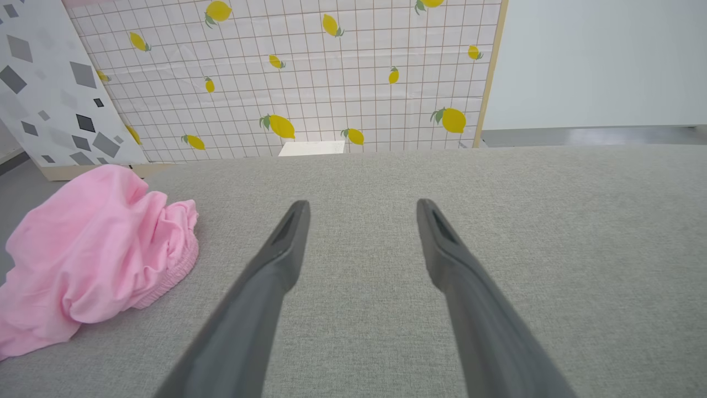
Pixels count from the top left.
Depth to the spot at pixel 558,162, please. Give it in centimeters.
37.3 cm

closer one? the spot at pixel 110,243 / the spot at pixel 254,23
the spot at pixel 110,243

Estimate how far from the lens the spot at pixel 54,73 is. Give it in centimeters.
81.7 cm

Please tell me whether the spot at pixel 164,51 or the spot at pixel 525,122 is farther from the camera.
the spot at pixel 525,122

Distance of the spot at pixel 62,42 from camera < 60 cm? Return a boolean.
false

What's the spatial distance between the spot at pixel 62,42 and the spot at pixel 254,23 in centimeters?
61.2 cm

